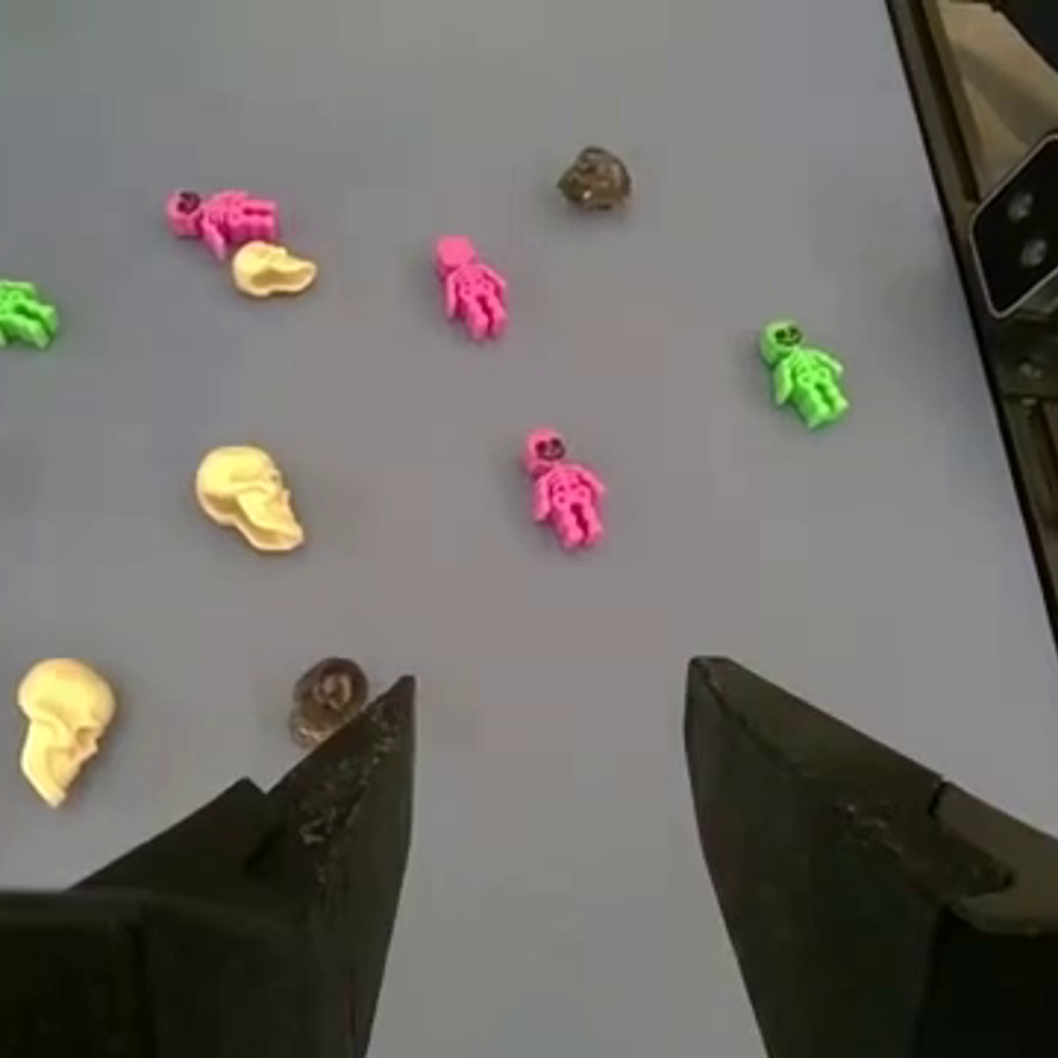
Query: Which way should the camera pan to bring the pink trinket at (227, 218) to the middle of the frame: left or right?
Result: left
Query: Spin the picture a full turn in its own plane. Which side of the cream skull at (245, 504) is the pink skeleton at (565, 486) on then, left or right?
Result: right
Query: If the pink skeleton had been mistakenly moved to exactly where the pink trinket is, which way would it need to go back in the image, left or right?
Result: right
Query: Which way should the cream skull slide to get farther from the centre of the photo, right or left?
Result: left
